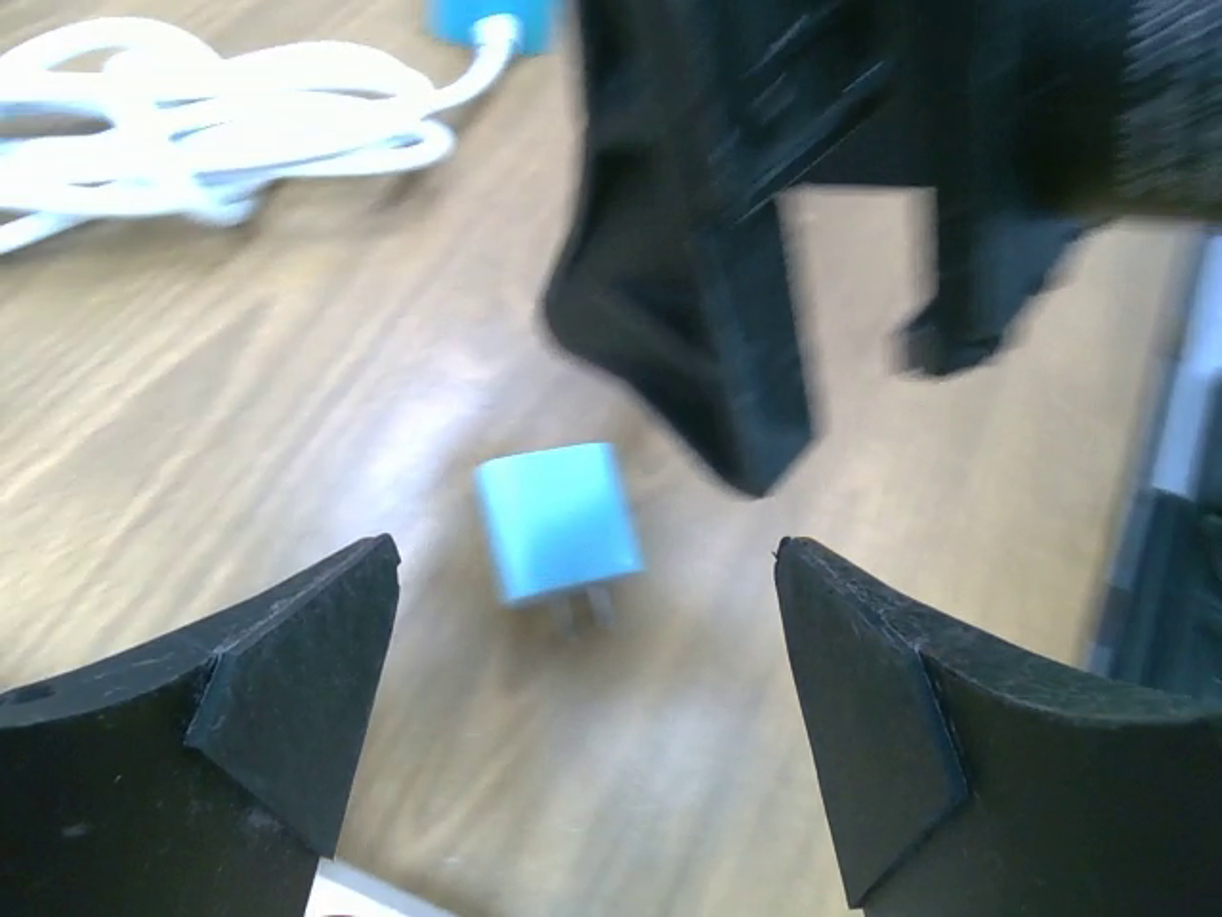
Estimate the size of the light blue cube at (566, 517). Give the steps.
Actual size ≈ 4.3 cm
Edge pixels: (486, 535), (626, 504)
Size in the image = √((626 − 486)² + (535 − 504)²) = 143 px
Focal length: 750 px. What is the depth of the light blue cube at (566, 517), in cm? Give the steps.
Distance = focal length × actual size ÷ size in the image = 750 × 4.3 ÷ 143 = 22.6 cm
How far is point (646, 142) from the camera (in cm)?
10.4
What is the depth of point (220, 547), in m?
0.216
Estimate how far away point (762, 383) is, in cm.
11.4
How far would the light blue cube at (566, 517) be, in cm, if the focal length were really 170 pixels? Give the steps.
Distance = focal length × actual size ÷ size in the image = 170 × 4.3 ÷ 143 = 5.1 cm
